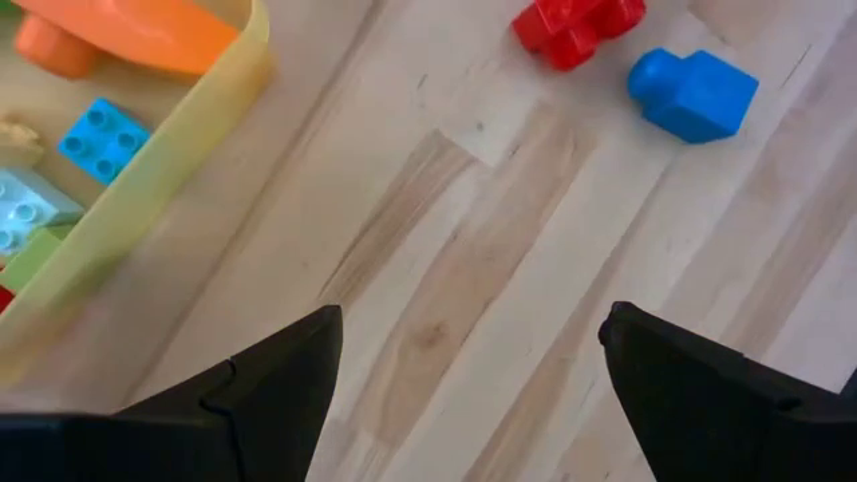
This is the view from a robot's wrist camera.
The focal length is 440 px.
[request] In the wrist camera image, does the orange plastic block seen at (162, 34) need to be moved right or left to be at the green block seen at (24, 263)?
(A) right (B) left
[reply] B
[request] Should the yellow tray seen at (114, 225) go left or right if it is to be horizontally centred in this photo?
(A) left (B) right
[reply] B
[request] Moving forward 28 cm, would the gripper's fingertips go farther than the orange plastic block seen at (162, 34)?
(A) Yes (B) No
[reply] A
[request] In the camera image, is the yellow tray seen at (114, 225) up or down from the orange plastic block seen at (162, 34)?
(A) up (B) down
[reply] B
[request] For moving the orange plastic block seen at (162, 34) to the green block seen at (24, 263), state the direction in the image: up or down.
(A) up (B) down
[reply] B
